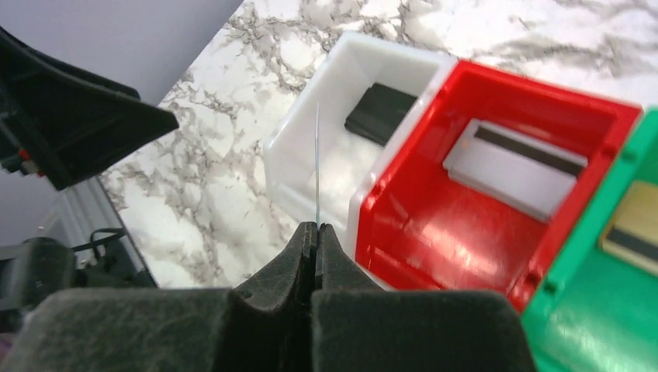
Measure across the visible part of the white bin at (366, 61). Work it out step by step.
Real size ≈ 18.6 cm
Edges: (297, 219), (394, 43)
Apparent size = √((394 - 297)² + (219 - 43)²) = 201 px
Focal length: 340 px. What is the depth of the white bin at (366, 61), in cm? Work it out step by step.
Depth = focal length · real size / apparent size = 340 · 18.6 / 201 = 31.5 cm
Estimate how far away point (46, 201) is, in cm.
58.2
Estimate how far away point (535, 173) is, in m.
0.265
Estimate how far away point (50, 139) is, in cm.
19.2
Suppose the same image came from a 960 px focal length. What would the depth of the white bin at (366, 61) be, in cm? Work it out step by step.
Depth = focal length · real size / apparent size = 960 · 18.6 / 201 = 88.8 cm
